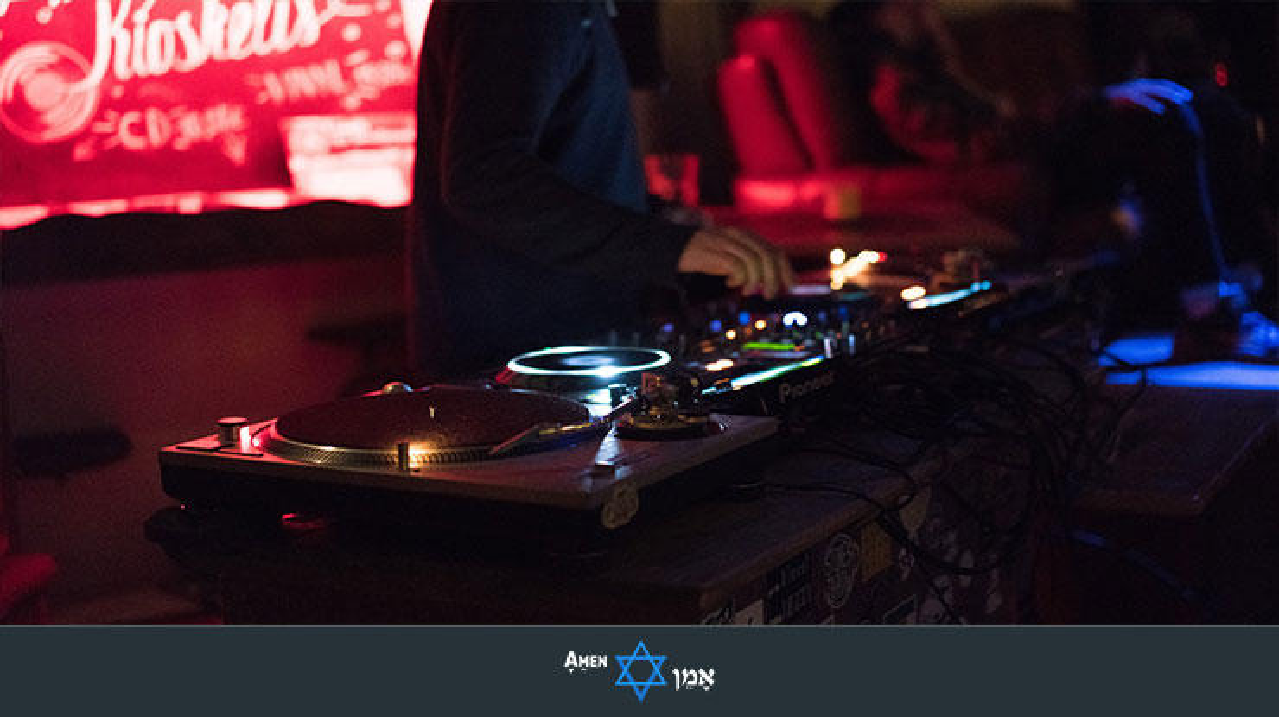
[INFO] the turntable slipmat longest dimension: 0.30m
